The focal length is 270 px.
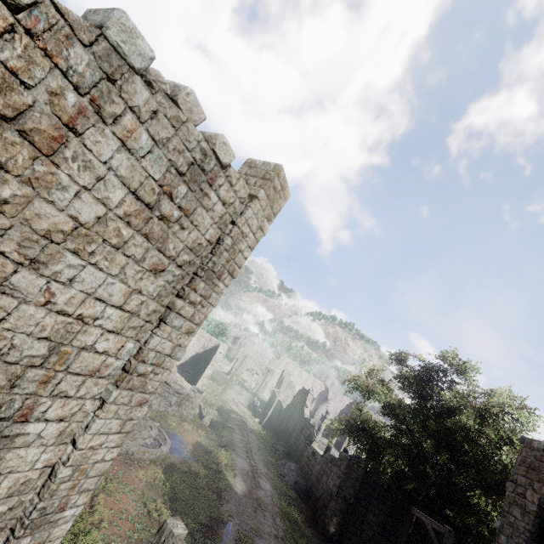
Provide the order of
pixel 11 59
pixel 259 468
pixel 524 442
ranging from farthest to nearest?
pixel 259 468, pixel 524 442, pixel 11 59

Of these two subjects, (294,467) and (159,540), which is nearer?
(159,540)

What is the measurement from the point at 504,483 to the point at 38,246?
19.9 metres

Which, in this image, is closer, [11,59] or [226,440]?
[11,59]

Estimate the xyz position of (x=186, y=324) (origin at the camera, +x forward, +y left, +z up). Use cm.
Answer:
(703, 221, -135)

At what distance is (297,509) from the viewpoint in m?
18.3

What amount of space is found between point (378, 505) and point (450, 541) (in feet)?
31.0

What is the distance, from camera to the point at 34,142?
11.8 ft

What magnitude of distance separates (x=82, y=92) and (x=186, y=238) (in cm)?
313

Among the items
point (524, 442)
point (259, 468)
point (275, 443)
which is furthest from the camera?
point (275, 443)

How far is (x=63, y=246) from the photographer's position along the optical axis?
4316mm

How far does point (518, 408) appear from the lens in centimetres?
1572

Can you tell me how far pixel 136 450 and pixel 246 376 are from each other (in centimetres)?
5662

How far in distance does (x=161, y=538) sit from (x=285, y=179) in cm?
819

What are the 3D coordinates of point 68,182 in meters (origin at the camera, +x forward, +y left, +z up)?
(4.05, 3.03, 1.34)

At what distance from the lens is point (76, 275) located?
464 centimetres

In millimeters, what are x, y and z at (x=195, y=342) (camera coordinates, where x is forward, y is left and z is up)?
(41875, 11712, -10927)

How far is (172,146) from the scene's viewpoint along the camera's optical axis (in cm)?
519

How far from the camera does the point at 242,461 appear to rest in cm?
2012

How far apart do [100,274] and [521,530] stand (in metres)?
14.6

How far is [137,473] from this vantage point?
12617 millimetres

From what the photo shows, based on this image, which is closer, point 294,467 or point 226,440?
point 226,440

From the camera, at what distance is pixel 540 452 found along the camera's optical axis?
9586 millimetres
